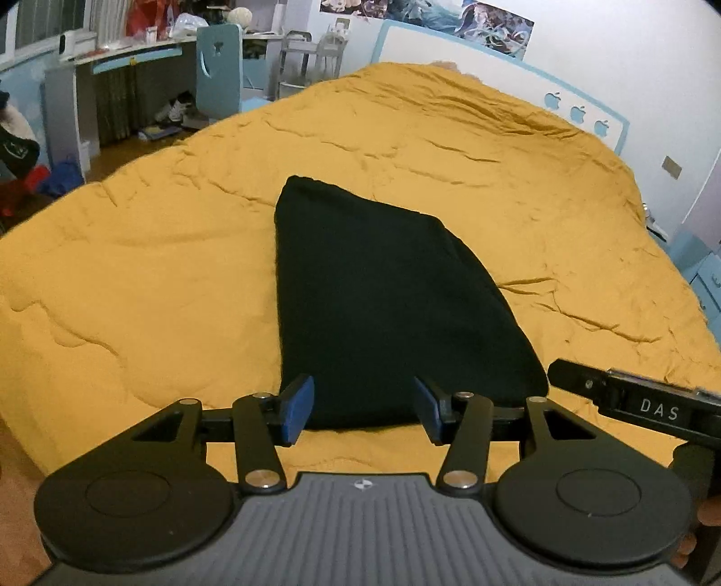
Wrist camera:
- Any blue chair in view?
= Yes.
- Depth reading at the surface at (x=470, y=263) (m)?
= 0.425
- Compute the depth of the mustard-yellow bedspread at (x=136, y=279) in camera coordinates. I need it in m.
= 0.284
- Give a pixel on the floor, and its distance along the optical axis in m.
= (x=112, y=159), 1.671 m
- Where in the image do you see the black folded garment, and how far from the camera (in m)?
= (x=377, y=296), 0.336 m
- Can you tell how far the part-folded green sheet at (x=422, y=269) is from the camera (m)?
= Not found.
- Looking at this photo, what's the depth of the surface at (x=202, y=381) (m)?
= 0.229
